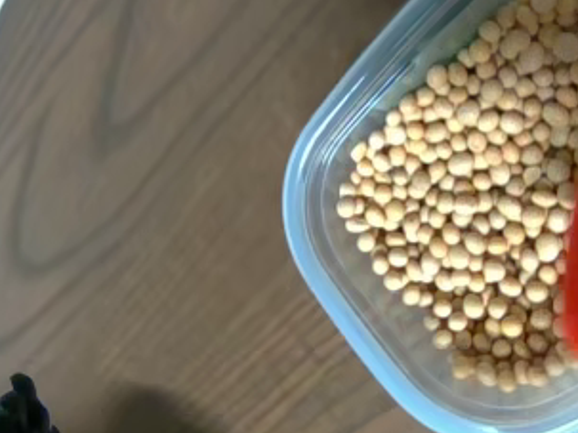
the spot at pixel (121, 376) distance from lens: 35 cm
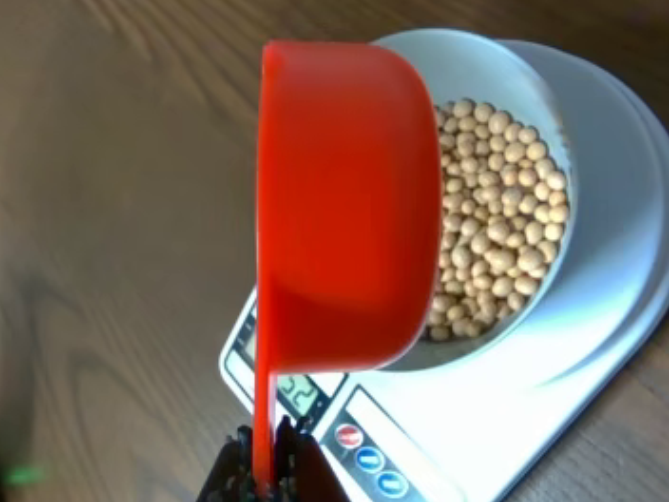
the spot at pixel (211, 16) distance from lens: 40 cm
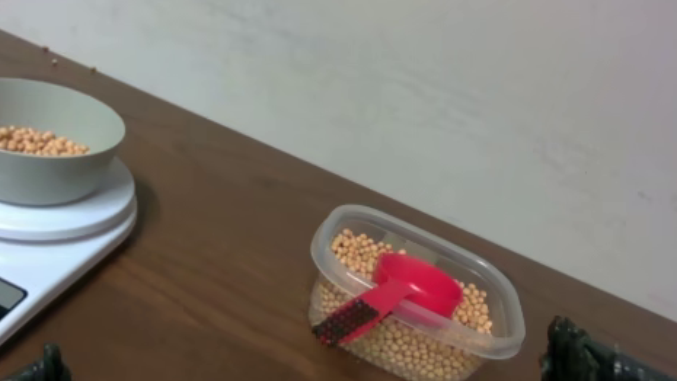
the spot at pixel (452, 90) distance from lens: 58 cm
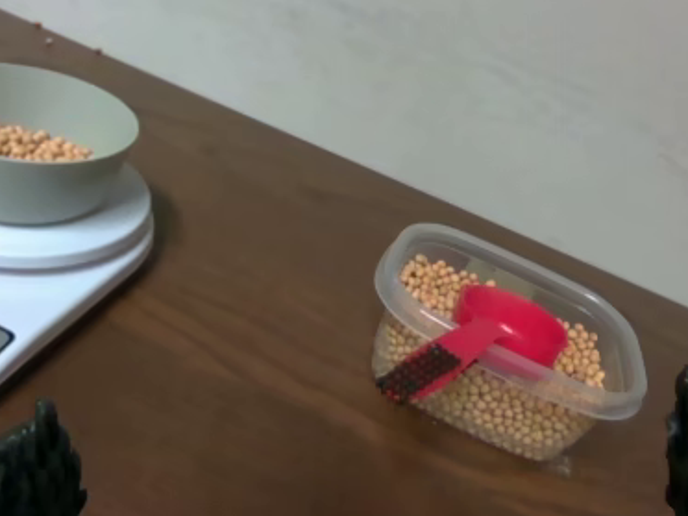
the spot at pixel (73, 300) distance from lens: 31 cm
